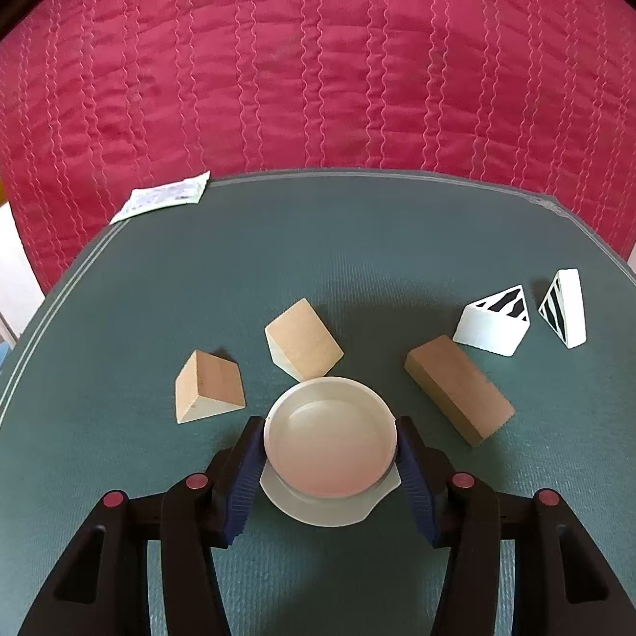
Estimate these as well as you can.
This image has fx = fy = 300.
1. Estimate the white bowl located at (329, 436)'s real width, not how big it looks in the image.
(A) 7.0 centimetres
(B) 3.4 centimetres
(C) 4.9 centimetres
C
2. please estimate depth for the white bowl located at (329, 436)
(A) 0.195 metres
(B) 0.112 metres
B
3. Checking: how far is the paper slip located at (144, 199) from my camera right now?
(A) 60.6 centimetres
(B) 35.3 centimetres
B
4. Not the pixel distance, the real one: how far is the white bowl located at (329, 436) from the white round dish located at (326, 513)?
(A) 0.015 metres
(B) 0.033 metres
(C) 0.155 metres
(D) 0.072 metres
B
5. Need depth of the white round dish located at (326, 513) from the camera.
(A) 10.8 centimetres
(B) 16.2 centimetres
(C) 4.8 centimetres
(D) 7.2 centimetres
A
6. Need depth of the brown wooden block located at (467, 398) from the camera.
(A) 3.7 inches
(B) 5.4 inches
B
